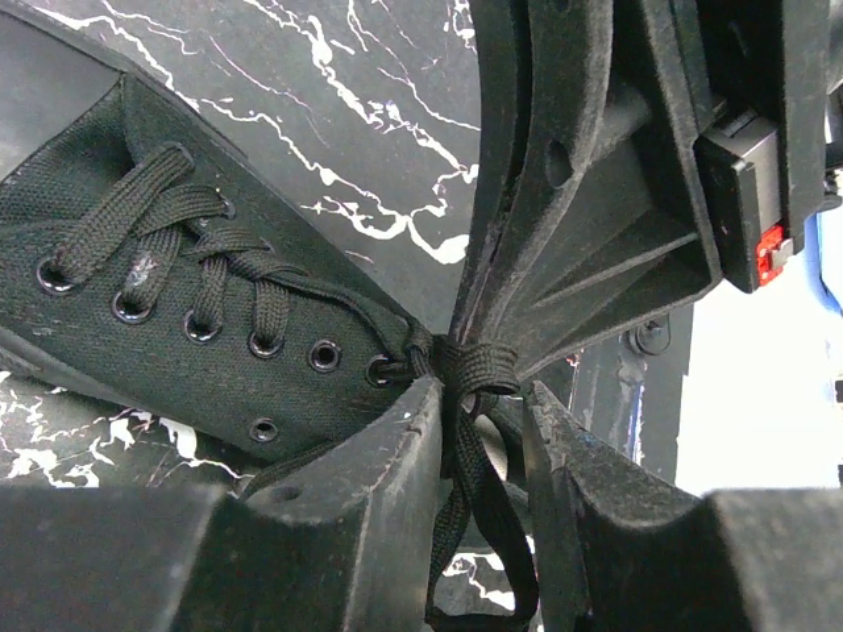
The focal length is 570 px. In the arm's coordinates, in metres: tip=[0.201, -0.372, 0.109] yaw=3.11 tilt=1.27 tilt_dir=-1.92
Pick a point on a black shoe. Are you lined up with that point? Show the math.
Black shoe: pixel (148, 286)
Where the gripper would land if it went straight down: (480, 389)
Offset right in the picture ≈ -0.071 m
Offset up in the picture ≈ 0.022 m
Picture right, in the arm's axes = (cos(yaw), sin(yaw)) = (cos(3.11), sin(3.11)) = (-1.000, 0.032)
Picture up, in the arm's axes = (-sin(yaw), cos(yaw)) = (-0.032, -1.000)
Move = offset right * picture right + offset up * picture up = -0.071 * (-1.000, 0.032) + 0.022 * (-0.032, -1.000) = (0.070, -0.024) m
New position = tip + move = (0.201, -0.372) + (0.070, -0.024) = (0.271, -0.396) m
Length of the move = sqrt(0.070^2 + (-0.024)^2) = 0.074 m
Lined up (within 0.02 m)? 0.074 >= 0.02, so no
